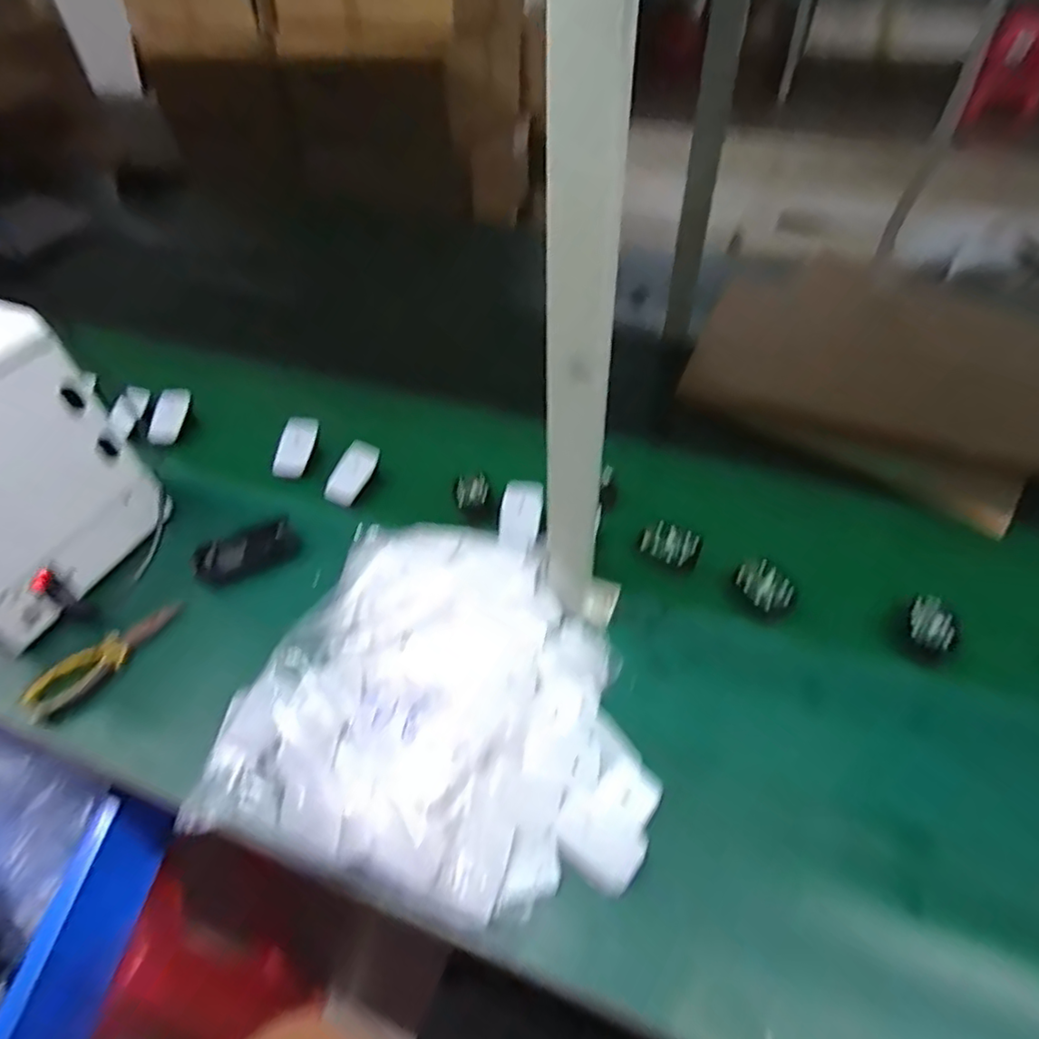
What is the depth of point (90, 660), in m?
0.627
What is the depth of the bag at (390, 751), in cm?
55.9
